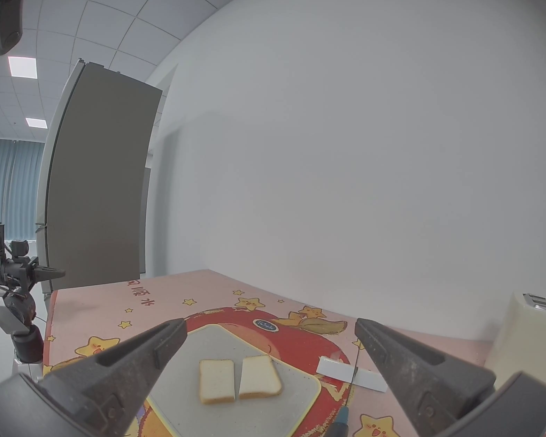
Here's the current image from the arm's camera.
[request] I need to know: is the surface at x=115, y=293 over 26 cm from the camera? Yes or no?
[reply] yes
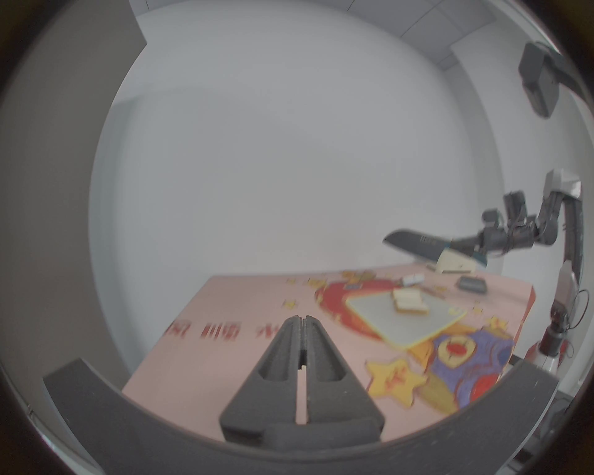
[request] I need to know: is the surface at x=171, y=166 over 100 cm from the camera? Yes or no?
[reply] no
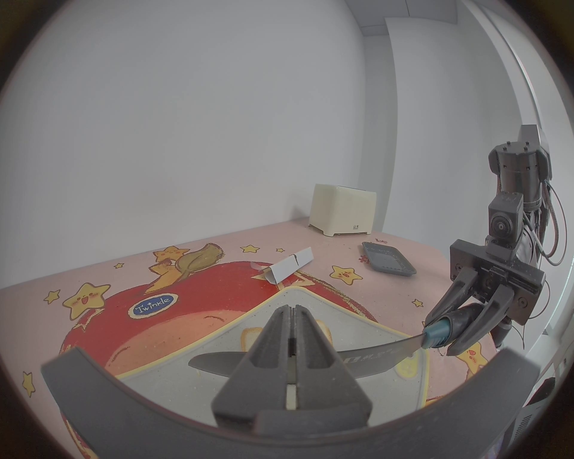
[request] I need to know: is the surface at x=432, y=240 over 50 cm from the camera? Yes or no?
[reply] yes
